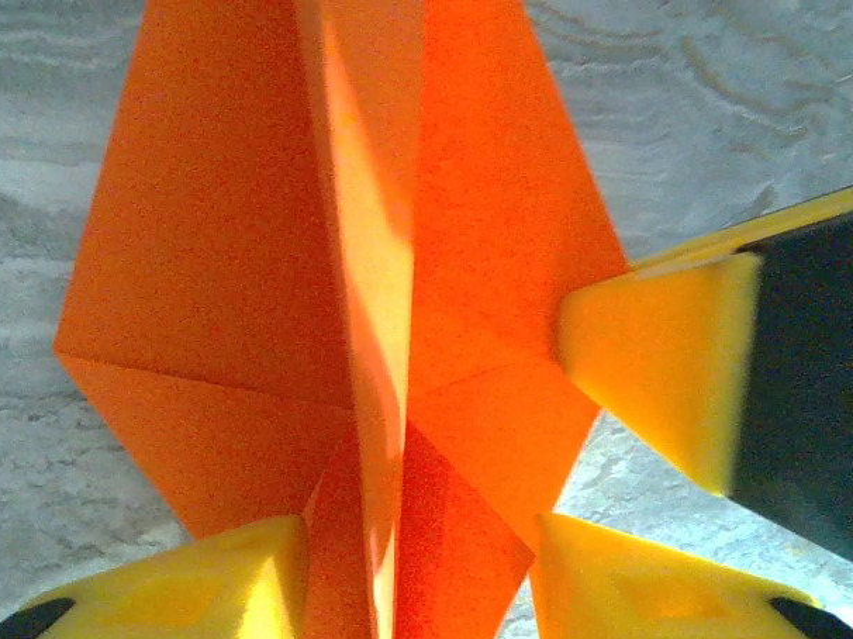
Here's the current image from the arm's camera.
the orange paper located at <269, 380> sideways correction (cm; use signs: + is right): -2.6
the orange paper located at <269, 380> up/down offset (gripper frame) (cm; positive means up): 2.2
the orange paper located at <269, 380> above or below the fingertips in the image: above
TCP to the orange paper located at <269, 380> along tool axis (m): 0.017
